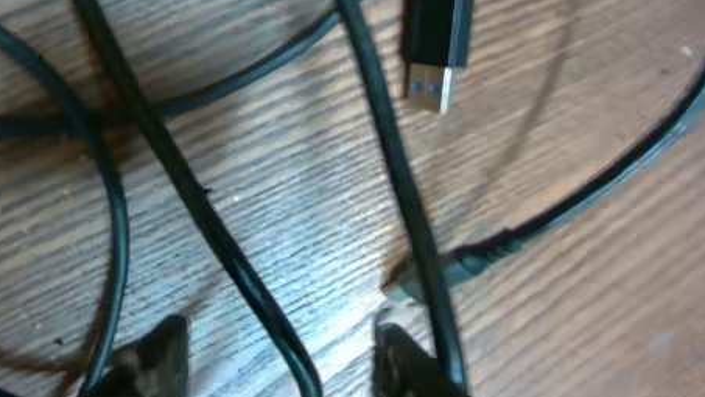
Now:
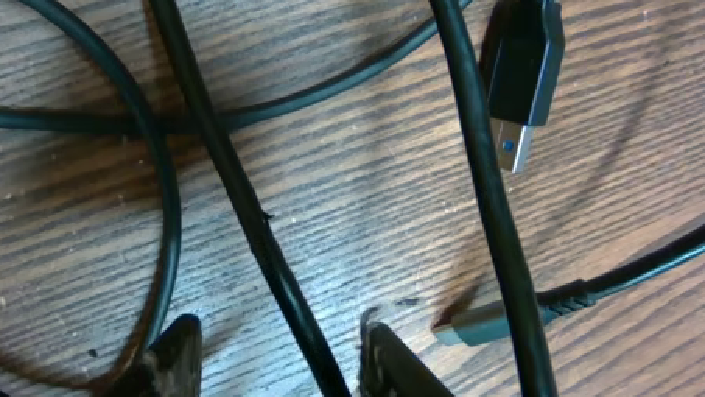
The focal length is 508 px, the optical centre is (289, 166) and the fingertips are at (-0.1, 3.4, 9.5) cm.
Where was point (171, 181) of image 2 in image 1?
[113, 175]
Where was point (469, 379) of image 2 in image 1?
[423, 330]
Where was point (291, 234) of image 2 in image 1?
[236, 212]
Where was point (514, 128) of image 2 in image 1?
[437, 72]
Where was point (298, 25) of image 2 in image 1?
[221, 13]
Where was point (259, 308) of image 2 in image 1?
[214, 284]
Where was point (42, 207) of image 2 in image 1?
out of view
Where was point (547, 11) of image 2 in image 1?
out of view
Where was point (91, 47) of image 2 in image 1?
[18, 54]
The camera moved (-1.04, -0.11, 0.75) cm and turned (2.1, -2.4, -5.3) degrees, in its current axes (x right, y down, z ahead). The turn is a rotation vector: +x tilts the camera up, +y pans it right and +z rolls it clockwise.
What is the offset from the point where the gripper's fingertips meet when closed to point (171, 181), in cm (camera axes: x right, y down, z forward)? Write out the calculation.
In image 1: (113, 175)
Lens distortion: small
Without the rotation = (113, 175) rotated by (-2.1, 2.4, 5.3) degrees = (135, 178)
Shift in x = 135 - 171 = -36 px
Pixels from centre = 135 - 289 = -154 px
Depth = (focal length * move right - pixels from centre * move ahead) / shift = (508 * (-1.04) - (-154) * 0.75) / (-36) = (-528.32 - (-115.5)) / (-36) = -412.82 / (-36) = 11.5 cm
Right of the camera = (x - centre x) * depth / focal length = (171 - 289) * 11.5 / 508 = -2.7 cm
Down from the camera = (y - centre y) * depth / focal length = (181 - 166) * 11.5 / 508 = 0.3 cm
Offset = (right, down, depth) - fingertips = (-2.7, 0.3, 11.5) - (-0.1, 3.4, 9.5) = (-2.6, -3.1, 2.0) cm
Between the fingers? no
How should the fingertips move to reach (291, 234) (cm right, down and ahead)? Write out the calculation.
In image 1: (236, 212)
Lens distortion: small
Without the rotation = (236, 212) rotated by (-2.1, 2.4, 5.3) degrees = (252, 226)
Shift in x = 252 - 291 = -39 px
Pixels from centre = 252 - 289 = -37 px
Depth = (focal length * move right - pixels from centre * move ahead) / shift = (508 * (-1.04) - (-37) * 0.75) / (-39) = (-528.32 - (-27.75)) / (-39) = -500.57 / (-39) = 12.8 cm
Right of the camera = (x - centre x) * depth / focal length = (291 - 289) * 12.8 / 508 = 0.1 cm
Down from the camera = (y - centre y) * depth / focal length = (234 - 166) * 12.8 / 508 = 1.7 cm
Offset = (right, down, depth) - fingertips = (0.1, 1.7, 12.8) - (-0.1, 3.4, 9.5) = (0.2, -1.7, 3.3) cm
Between the fingers? no
